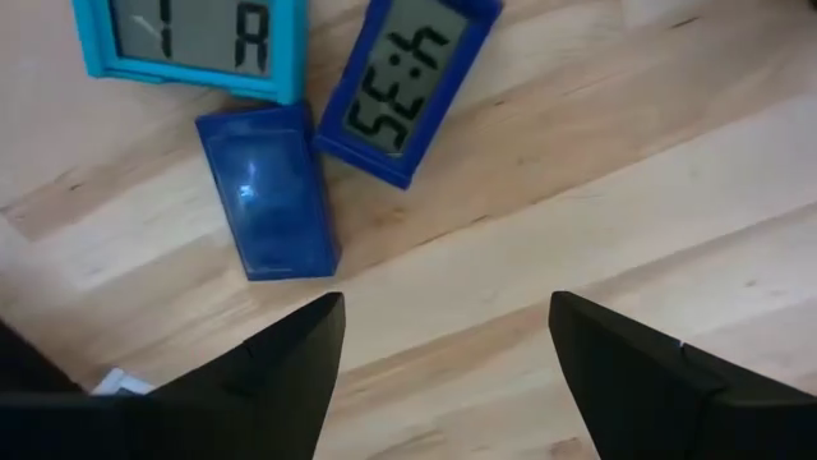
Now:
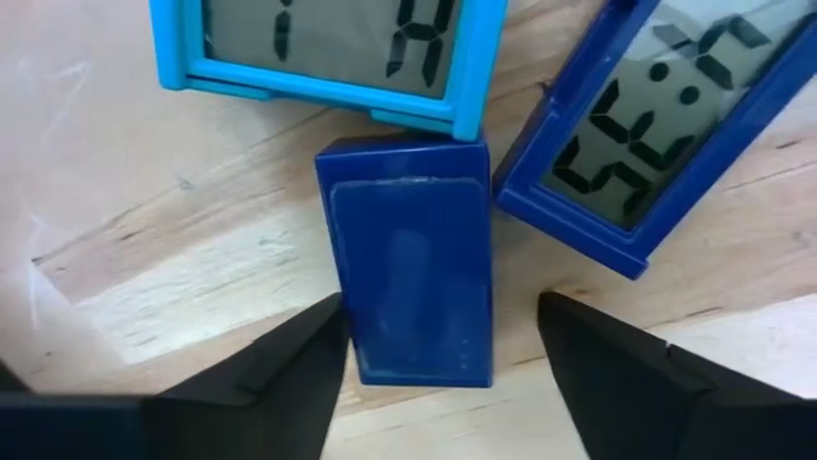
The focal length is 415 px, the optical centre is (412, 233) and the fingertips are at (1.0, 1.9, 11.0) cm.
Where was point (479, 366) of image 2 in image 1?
[322, 259]
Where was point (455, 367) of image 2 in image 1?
[306, 261]
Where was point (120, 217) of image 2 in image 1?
[68, 172]
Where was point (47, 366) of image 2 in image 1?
[18, 297]
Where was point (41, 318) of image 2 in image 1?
[7, 258]
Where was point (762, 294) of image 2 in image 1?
[513, 204]
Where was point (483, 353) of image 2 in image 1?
[323, 251]
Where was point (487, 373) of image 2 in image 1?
[331, 266]
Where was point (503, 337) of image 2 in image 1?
[351, 248]
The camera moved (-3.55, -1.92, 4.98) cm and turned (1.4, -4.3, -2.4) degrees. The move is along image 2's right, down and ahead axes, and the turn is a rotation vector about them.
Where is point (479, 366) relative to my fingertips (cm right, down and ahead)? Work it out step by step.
Same point in image 1: (322, 259)
Lens distortion: small
With the camera's turn undone = (322, 259) rotated by (-1.4, 4.3, 2.4) degrees = (353, 266)
Parallax in x = 353 - 479 = -126 px
Pixels from centre = 353 - 412 = -59 px
Depth = (focal length * move right - pixels from centre * move ahead) / parallax = (415 * (-3.55) - (-59) * 4.98) / (-126) = (-1473.25 - (-293.82)) / (-126) = -1179.43 / (-126) = 9.4 cm
Right of the camera = (x - centre x) * depth / focal length = (479 - 412) * 9.4 / 415 = 1.5 cm
Down from the camera = (y - centre y) * depth / focal length = (366 - 233) * 9.4 / 415 = 3.0 cm
Offset = (right, down, depth) - fingertips = (1.5, 3.0, 9.4) - (1.0, 1.9, 11.0) = (0.5, 1.1, -1.6) cm
Is that point where the fingertips would close? yes
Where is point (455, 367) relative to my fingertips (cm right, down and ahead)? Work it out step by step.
Same point in image 1: (306, 261)
Lens distortion: small
With the camera's turn undone = (306, 261) rotated by (-1.4, 4.3, 2.4) degrees = (337, 267)
Parallax in x = 337 - 455 = -118 px
Pixels from centre = 337 - 412 = -75 px
Depth = (focal length * move right - pixels from centre * move ahead) / parallax = (415 * (-3.55) - (-75) * 4.98) / (-118) = (-1473.25 - (-373.5)) / (-118) = -1099.75 / (-118) = 9.3 cm
Right of the camera = (x - centre x) * depth / focal length = (455 - 412) * 9.3 / 415 = 1.0 cm
Down from the camera = (y - centre y) * depth / focal length = (367 - 233) * 9.3 / 415 = 3.0 cm
Offset = (right, down, depth) - fingertips = (1.0, 3.0, 9.3) - (1.0, 1.9, 11.0) = (0.0, 1.1, -1.7) cm
Is that point where the fingertips would close? yes
